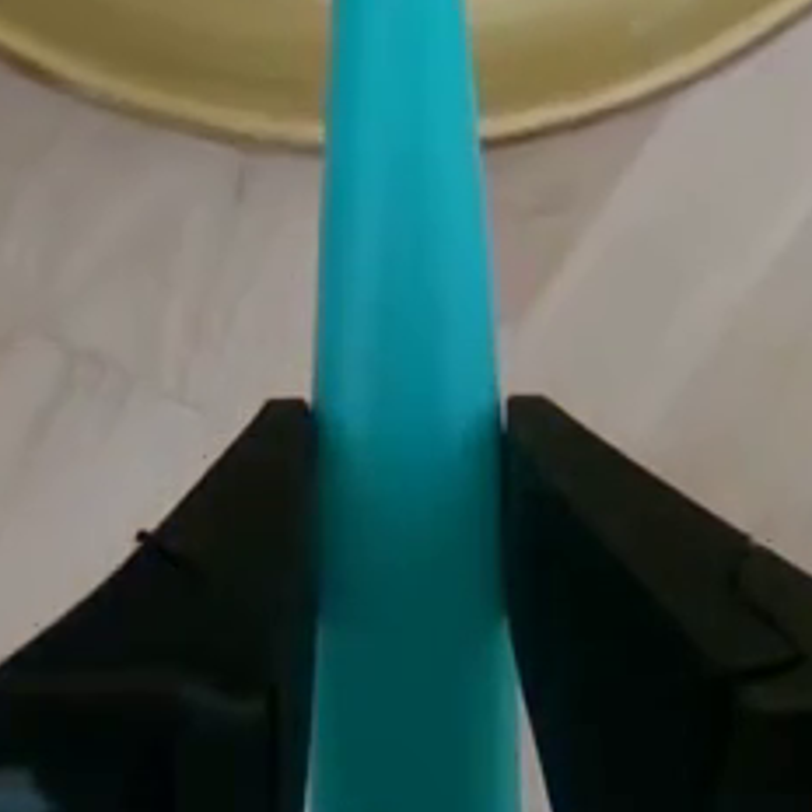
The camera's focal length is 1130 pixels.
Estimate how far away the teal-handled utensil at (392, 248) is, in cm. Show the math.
Actual span ≈ 1.6 cm
Opposite edges: (320, 248), (488, 248)
Apparent span = 488 − 320 = 168 px
Depth = focal length × actual span ÷ apparent span = 1130 × 1.6 ÷ 168 = 10.8 cm
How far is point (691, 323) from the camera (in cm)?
26.1
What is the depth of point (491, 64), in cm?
20.1
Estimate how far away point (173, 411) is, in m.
0.24
